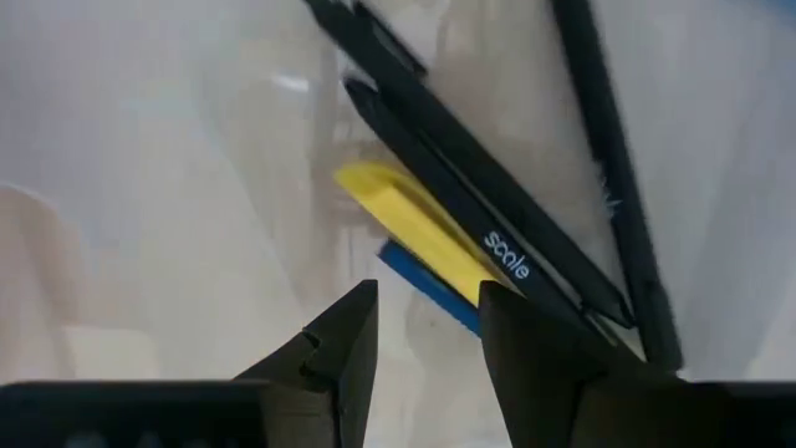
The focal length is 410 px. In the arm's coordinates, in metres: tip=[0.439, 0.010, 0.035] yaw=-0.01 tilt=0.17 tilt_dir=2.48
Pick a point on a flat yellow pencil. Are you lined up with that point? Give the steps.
Flat yellow pencil: at (404, 218)
Where the gripper would land: (436, 267)
Gap right in the picture: about -0.010 m
Gap up in the picture: about 0.016 m
Picture right, in the arm's axes = (cos(yaw), sin(yaw)) = (cos(-0.01), sin(-0.01)) = (1.000, -0.010)
Picture up, in the arm's axes = (-sin(yaw), cos(yaw)) = (0.010, 1.000)
Move = gap right * picture right + gap up * picture up = -0.010 * (1.000, -0.010) + 0.016 * (0.010, 1.000) = (-0.010, 0.016) m
New position = tip + move = (0.439, 0.010) + (-0.010, 0.016) = (0.429, 0.026) m
Length of the move = sqrt((-0.010)^2 + 0.016^2) = 0.019 m
Lined up (within 0.02 m)? 0.019 < 0.02, so yes
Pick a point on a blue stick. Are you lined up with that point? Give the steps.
Blue stick: at (428, 289)
Where the gripper would land: (436, 267)
Gap right in the picture: about -0.003 m
Gap up in the picture: about -0.010 m
Picture right, in the arm's axes = (cos(yaw), sin(yaw)) = (cos(-0.01), sin(-0.01)) = (1.000, -0.010)
Picture up, in the arm's axes = (-sin(yaw), cos(yaw)) = (0.010, 1.000)
Move = gap right * picture right + gap up * picture up = -0.003 * (1.000, -0.010) + (-0.010) * (0.010, 1.000) = (-0.003, -0.010) m
New position = tip + move = (0.439, 0.010) + (-0.003, -0.010) = (0.436, 0.000) m
Length of the move = sqrt((-0.003)^2 + (-0.010)^2) = 0.010 m
Lined up (within 0.02 m)? 0.010 < 0.02, so yes
